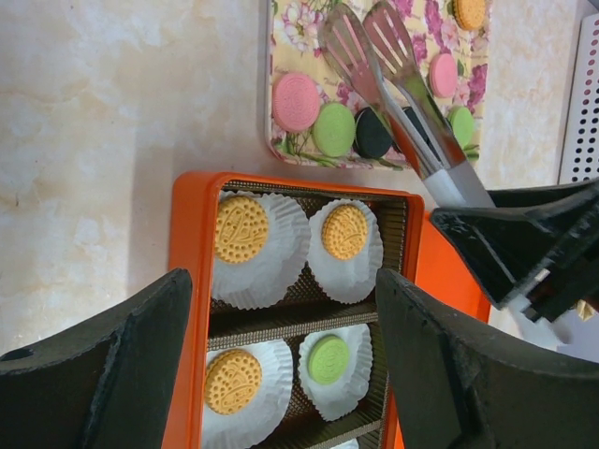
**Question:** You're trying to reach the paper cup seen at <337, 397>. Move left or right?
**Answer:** Right

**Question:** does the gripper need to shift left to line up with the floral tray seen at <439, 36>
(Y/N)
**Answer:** N

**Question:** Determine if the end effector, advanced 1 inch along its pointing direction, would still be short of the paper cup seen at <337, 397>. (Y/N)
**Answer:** Y

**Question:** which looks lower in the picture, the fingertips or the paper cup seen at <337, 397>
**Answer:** The paper cup seen at <337, 397>

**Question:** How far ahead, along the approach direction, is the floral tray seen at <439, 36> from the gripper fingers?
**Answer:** 33.5 centimeters

